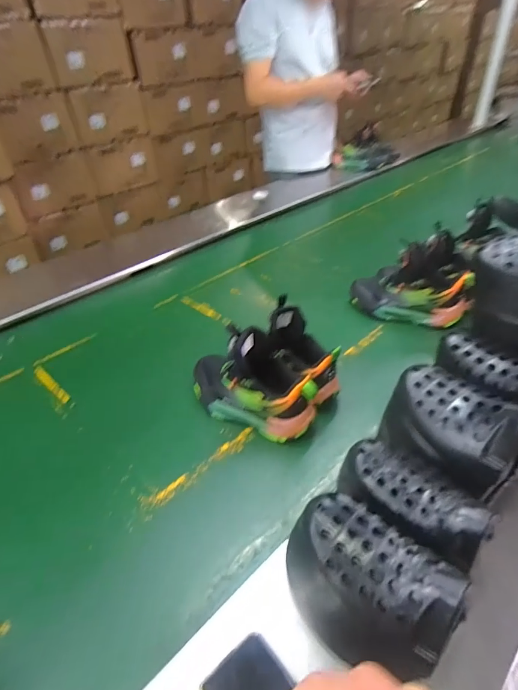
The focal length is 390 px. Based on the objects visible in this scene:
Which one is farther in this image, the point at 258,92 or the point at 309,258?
the point at 258,92

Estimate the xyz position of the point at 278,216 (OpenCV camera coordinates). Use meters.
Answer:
(0.071, -0.464, 1.413)

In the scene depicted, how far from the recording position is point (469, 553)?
0.33m

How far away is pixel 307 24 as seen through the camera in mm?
1502

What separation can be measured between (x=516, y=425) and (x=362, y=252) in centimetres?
76.8

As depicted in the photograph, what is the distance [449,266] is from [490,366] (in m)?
0.44

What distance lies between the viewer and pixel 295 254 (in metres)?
1.13

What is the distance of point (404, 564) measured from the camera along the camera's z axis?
321 millimetres

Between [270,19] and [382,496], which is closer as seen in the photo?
[382,496]

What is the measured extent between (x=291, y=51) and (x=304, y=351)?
4.821 feet

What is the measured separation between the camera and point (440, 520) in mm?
346

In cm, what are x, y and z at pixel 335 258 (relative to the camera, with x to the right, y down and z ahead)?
(21.6, -24.4, 110.4)

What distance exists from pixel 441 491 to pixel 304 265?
840 mm

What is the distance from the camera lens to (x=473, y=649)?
1.272 ft

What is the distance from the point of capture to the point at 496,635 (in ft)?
1.30

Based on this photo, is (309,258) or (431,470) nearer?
(431,470)

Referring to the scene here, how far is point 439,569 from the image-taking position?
30.9 cm

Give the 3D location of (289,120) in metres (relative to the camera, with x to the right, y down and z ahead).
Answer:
(0.126, -0.932, 1.630)

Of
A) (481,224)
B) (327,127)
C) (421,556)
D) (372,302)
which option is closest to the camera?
(421,556)

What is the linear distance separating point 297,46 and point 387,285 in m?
1.25

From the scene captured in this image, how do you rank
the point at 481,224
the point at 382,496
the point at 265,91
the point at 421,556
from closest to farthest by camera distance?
the point at 421,556 → the point at 382,496 → the point at 481,224 → the point at 265,91

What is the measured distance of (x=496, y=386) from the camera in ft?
1.50

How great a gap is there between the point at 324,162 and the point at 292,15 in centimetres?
53.6
